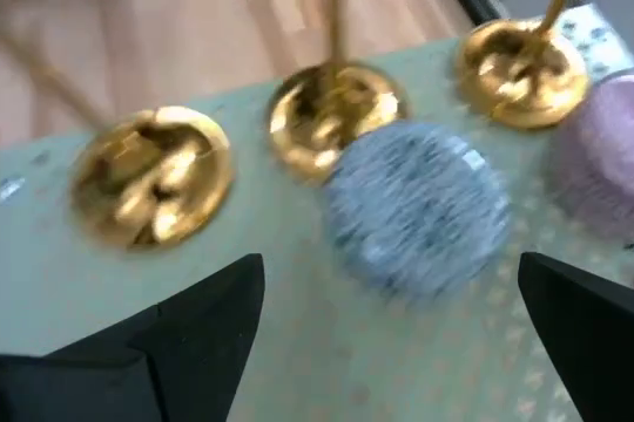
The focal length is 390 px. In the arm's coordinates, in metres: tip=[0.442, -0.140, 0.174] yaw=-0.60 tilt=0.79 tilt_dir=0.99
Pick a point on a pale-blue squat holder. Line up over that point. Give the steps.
Pale-blue squat holder: at (416, 217)
Going straight down, the gripper lands at: (401, 283)
Gap right in the image: about 0.005 m
Gap up in the image: about 0.021 m
Image right, in the arm's axes = (cos(yaw), sin(yaw)) = (cos(-0.60), sin(-0.60)) = (0.825, -0.565)
Image up, in the arm's axes = (-sin(yaw), cos(yaw)) = (0.565, 0.825)
Move = gap right * image right + gap up * image up = 0.005 * (0.825, -0.565) + 0.021 * (0.565, 0.825) = (0.016, 0.015) m
Goal = tip + move = (0.442, -0.140) + (0.016, 0.015) = (0.458, -0.125) m
Distance to move = sqrt(0.016^2 + 0.015^2) = 0.022 m
Lined up before moving (within 0.02 m)? 0.022 >= 0.02, so no
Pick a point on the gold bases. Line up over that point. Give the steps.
Gold bases: at (156, 176)
Going straight down, the gripper lands at: (401, 283)
Gap right in the image: about -0.098 m
Gap up in the image: about 0.049 m
Image right, in the arm's axes = (cos(yaw), sin(yaw)) = (cos(-0.60), sin(-0.60)) = (0.825, -0.565)
Image up, in the arm's axes = (-sin(yaw), cos(yaw)) = (0.565, 0.825)
Move = gap right * image right + gap up * image up = -0.098 * (0.825, -0.565) + 0.049 * (0.565, 0.825) = (-0.053, 0.096) m
Goal = tip + move = (0.442, -0.140) + (-0.053, 0.096) = (0.389, -0.044) m
Distance to move = sqrt((-0.053)^2 + 0.096^2) = 0.110 m
Lined up before moving (within 0.02 m)? 0.110 >= 0.02, so no
